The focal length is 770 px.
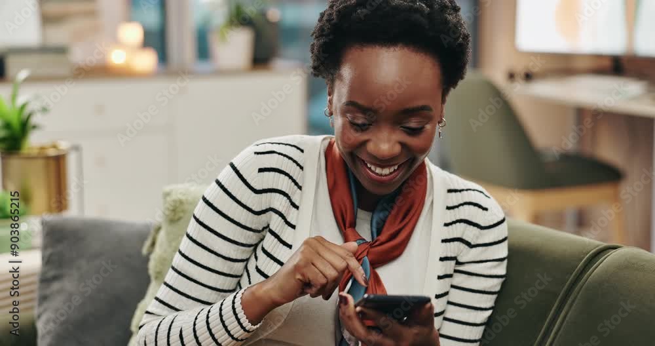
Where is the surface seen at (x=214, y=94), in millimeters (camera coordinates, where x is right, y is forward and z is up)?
(-556, 3785, 388)

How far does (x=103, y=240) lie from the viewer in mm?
1505

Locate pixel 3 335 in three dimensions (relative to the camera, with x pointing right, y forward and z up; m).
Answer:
(-0.60, 1.44, -0.30)

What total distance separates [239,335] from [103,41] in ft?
10.3

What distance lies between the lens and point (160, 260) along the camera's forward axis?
4.58 feet

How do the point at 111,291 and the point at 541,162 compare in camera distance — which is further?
the point at 541,162

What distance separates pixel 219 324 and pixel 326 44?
16.2 inches

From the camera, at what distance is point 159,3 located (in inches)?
159

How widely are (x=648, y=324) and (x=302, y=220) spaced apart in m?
0.49

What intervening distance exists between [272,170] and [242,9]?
2917mm

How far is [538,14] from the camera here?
3.66m

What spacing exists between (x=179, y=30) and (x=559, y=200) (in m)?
2.18

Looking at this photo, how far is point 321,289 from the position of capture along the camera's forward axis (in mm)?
980

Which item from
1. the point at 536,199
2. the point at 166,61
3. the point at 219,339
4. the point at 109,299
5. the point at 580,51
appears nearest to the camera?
the point at 219,339

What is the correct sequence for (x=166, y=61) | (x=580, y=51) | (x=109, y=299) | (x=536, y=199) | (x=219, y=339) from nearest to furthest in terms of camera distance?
(x=219, y=339) → (x=109, y=299) → (x=536, y=199) → (x=580, y=51) → (x=166, y=61)

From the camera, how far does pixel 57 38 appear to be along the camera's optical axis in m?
3.78

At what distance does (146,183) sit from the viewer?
3648mm

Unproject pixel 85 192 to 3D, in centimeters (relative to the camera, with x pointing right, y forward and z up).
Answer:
(-109, 348, -9)

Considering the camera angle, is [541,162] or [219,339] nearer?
[219,339]

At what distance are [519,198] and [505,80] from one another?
50.9 inches

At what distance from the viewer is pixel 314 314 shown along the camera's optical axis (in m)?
1.12

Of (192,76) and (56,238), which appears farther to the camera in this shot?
(192,76)

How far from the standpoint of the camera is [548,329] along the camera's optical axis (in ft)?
3.79
